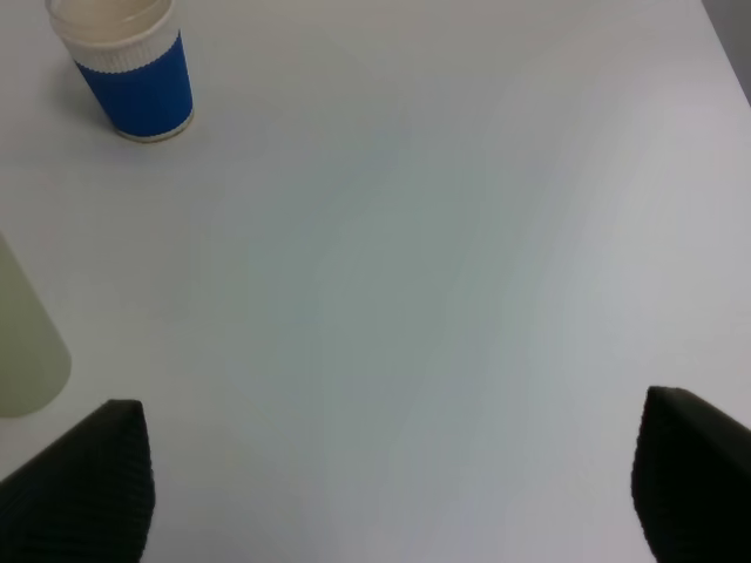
Please say whether the blue-sleeved cup lies to the right of the robot's hand. Answer yes or no.
No
Estimate depth: the blue-sleeved cup. Answer in inches.
The camera's distance to the blue-sleeved cup comes out to 16.2 in.
